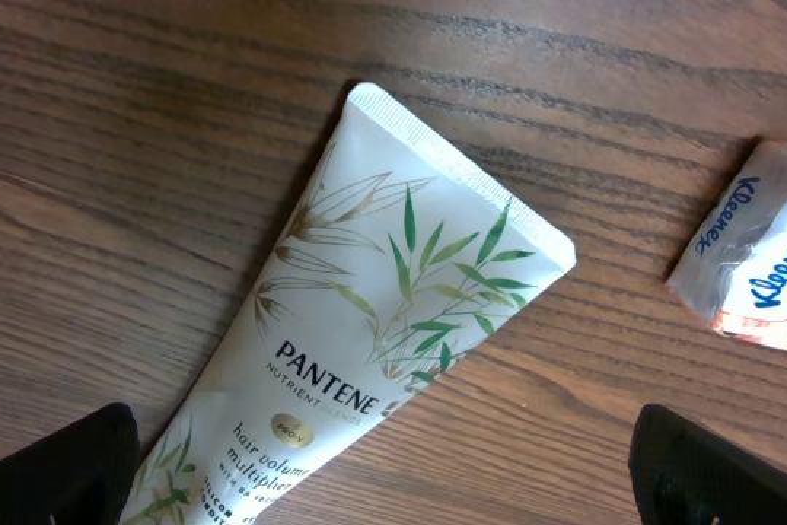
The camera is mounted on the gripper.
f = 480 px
closest to claw, the packet at <757, 271> or the white Pantene tube:
the white Pantene tube
